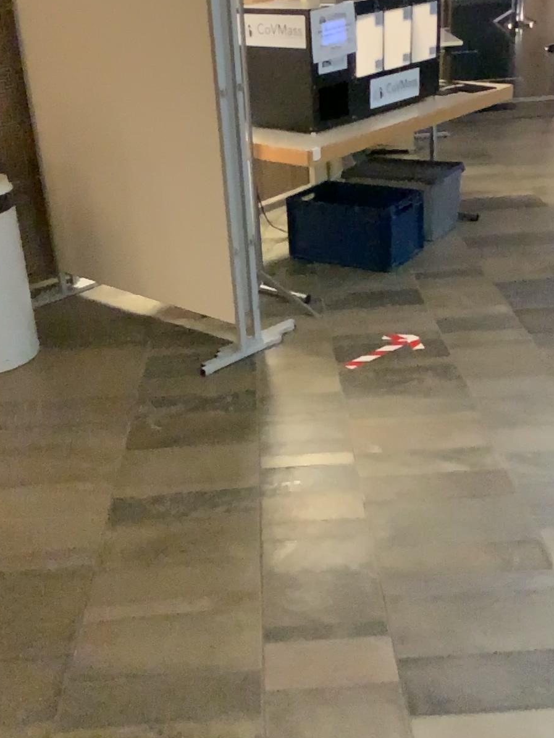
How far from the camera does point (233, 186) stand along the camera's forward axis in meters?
3.64

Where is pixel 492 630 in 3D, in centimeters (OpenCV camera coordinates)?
(51, 61, 234)

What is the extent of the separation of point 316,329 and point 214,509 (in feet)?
4.56

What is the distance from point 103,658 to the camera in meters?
2.35

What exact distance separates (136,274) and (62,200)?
1.88ft

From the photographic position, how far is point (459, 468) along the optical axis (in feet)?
9.91

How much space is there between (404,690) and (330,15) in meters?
3.13

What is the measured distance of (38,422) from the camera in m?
3.51

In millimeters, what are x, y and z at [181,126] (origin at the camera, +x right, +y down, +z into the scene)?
(-361, -925, 3692)

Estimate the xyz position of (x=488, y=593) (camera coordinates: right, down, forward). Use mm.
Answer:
(523, 556, 2467)

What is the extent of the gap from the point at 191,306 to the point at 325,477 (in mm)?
1289

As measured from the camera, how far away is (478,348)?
383 cm

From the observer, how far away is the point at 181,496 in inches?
118

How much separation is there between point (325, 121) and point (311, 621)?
261 cm

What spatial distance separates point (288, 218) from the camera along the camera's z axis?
4939mm

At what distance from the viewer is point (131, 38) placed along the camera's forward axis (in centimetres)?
366

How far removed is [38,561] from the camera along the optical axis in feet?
8.96
